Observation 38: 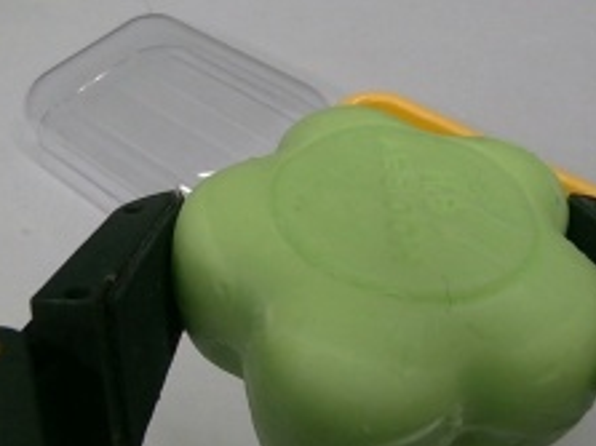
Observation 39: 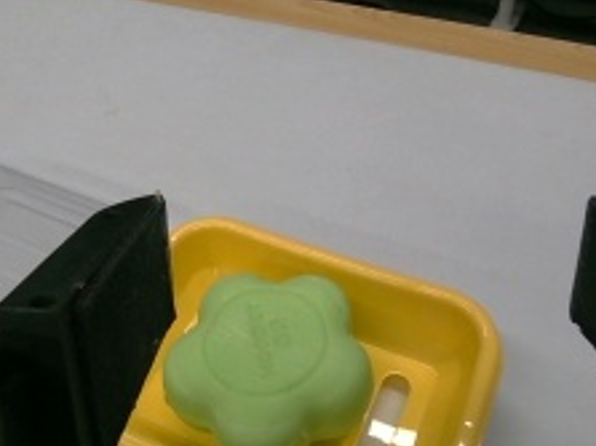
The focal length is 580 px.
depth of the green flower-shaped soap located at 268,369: 0.172 m
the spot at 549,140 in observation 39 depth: 0.298 m
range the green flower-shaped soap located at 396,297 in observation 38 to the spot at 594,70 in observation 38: 0.287 m
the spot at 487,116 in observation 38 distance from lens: 0.284 m
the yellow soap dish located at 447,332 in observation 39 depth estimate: 0.200 m
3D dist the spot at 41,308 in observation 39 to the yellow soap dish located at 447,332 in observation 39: 0.157 m
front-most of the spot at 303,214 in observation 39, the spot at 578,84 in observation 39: The spot at 303,214 in observation 39
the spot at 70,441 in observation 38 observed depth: 0.072 m
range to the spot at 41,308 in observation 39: 0.069 m
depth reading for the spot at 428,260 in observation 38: 0.077 m
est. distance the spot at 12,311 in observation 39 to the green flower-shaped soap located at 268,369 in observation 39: 0.110 m
